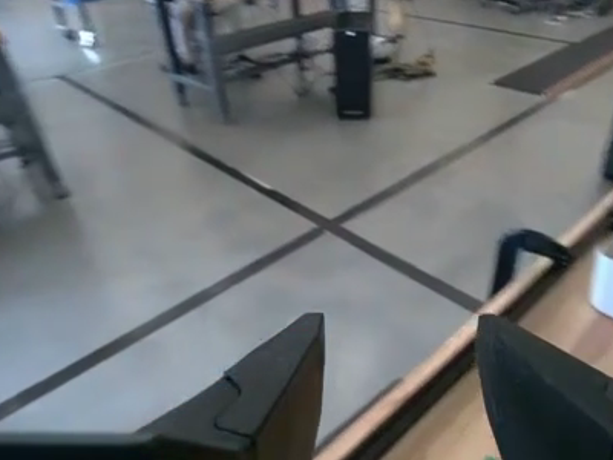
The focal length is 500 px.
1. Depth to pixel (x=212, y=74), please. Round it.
From where the picture was taken, pixel (x=212, y=74) is about 3.5 m away.
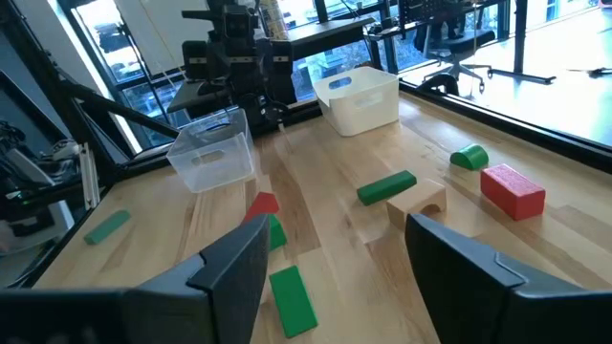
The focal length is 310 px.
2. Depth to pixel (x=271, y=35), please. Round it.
From where the picture was taken, pixel (x=271, y=35) is about 1.2 m away.
